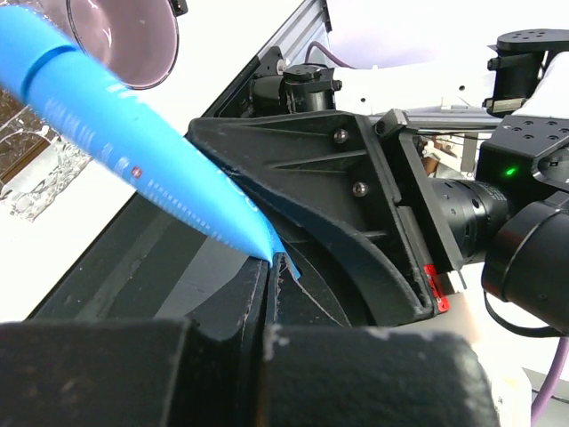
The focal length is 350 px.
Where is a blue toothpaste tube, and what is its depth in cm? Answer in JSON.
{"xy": [46, 70], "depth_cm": 10.5}
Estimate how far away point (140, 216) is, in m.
0.41
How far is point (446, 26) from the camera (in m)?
0.63
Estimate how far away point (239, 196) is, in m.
0.13
